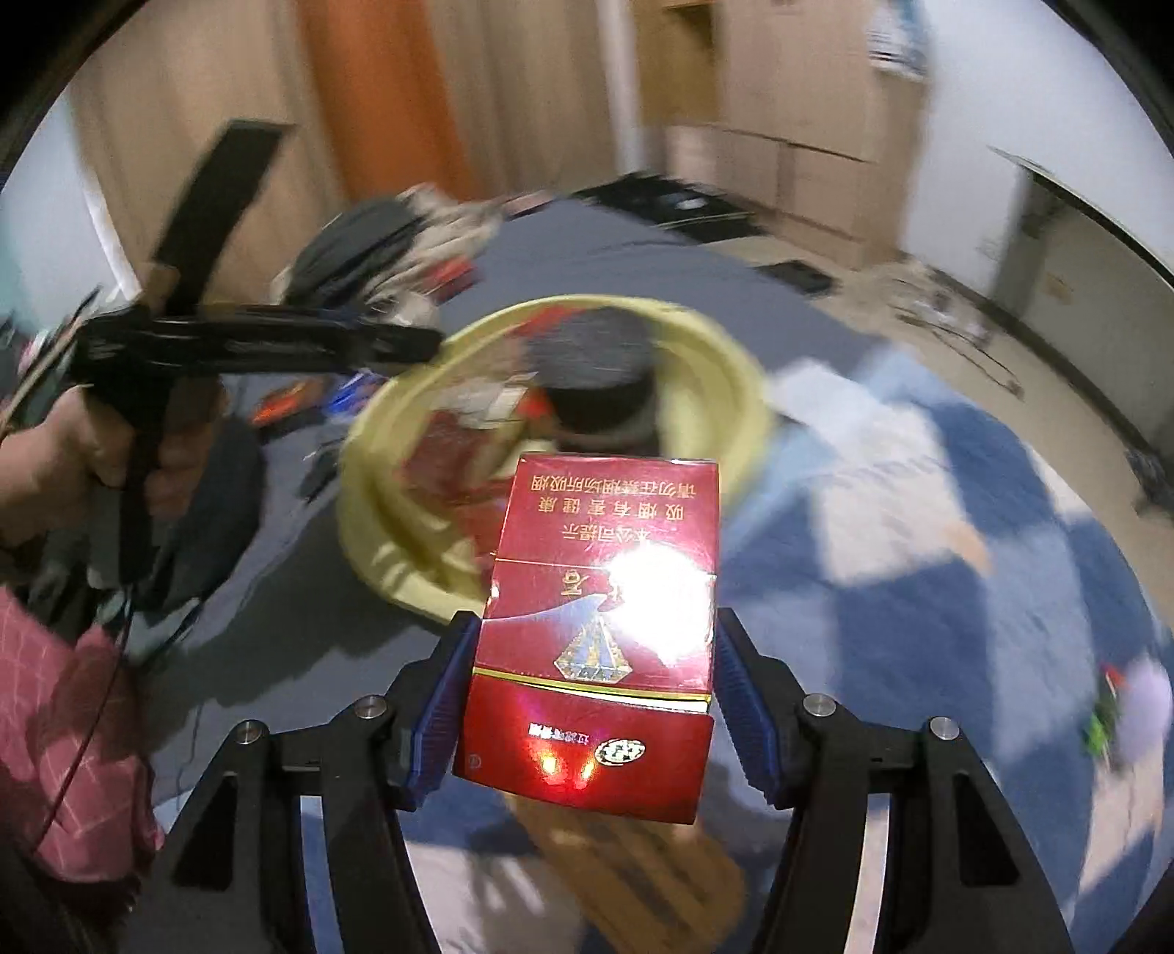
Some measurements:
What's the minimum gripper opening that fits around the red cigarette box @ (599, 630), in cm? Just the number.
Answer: 5.2
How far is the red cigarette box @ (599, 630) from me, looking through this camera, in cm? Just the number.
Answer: 9.8
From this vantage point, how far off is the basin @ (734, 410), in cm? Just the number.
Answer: 29.5
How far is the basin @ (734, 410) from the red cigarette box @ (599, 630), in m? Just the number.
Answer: 0.237
